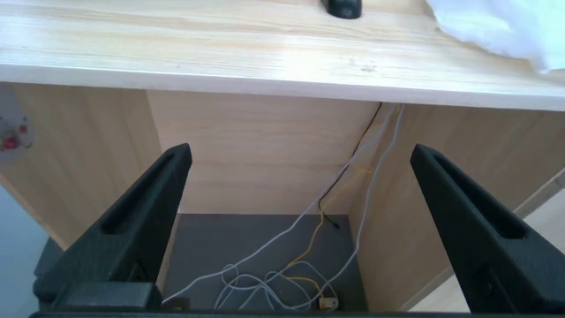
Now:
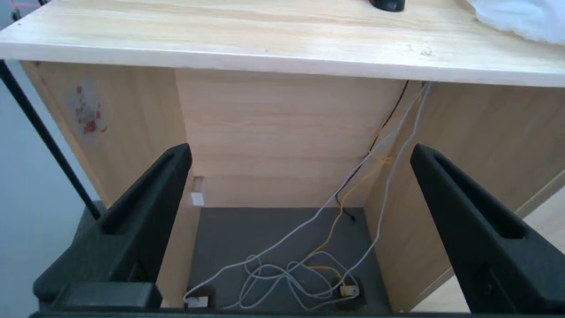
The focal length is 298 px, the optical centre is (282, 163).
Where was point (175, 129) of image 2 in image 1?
[144, 138]
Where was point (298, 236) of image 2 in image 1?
[278, 245]
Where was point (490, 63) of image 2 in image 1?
[437, 80]
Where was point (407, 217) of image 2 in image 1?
[386, 229]
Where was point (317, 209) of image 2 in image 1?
[297, 216]
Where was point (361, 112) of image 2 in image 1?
[340, 119]
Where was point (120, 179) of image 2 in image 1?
[58, 196]
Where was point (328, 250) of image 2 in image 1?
[309, 260]
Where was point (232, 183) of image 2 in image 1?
[210, 190]
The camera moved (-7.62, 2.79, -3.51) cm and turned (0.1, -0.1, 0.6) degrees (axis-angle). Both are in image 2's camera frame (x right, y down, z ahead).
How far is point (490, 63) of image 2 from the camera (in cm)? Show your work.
Match in image 1: (437, 80)
Lens distortion: small
Corrected for the turn = (437, 80) rotated by (-0.1, 0.1, -0.6) degrees = (437, 79)
Disparity in x = 437 - 490 = -53 px
Pixels from centre = 437 - 282 = 155 px
Depth = (focal length * move right - pixels from centre * move ahead) / disparity = (298 * (-7.62) - 155 * (-3.51)) / (-53) = (-2270.76 - (-544.05)) / (-53) = -1726.71 / (-53) = 32.6 cm
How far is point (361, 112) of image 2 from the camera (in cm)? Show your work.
Match in image 1: (340, 119)
Lens distortion: small
Corrected for the turn = (340, 119) rotated by (-0.1, 0.1, -0.6) degrees = (340, 119)
Disparity in x = 340 - 361 = -21 px
Pixels from centre = 340 - 282 = 58 px
Depth = (focal length * move right - pixels from centre * move ahead) / disparity = (298 * (-7.62) - 58 * (-3.51)) / (-21) = (-2270.76 - (-203.58)) / (-21) = -2067.18 / (-21) = 98.4 cm
